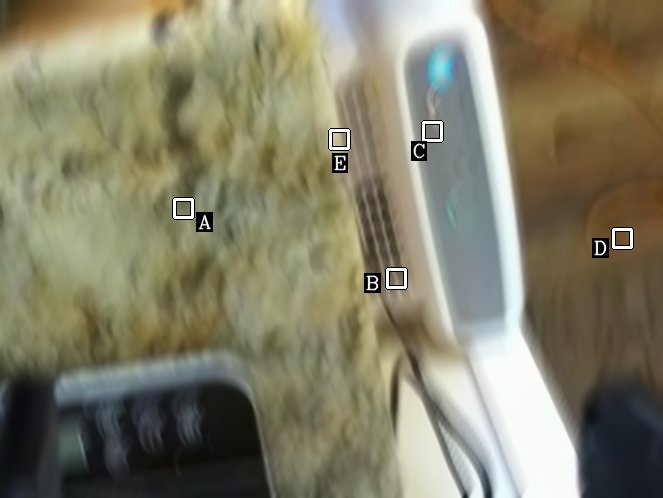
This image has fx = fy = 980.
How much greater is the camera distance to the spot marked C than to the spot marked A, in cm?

54.0

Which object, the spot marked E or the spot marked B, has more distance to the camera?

spot marked B

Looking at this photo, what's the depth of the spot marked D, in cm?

181.7

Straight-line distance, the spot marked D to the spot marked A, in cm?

138.0

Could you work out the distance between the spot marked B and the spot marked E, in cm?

68.1

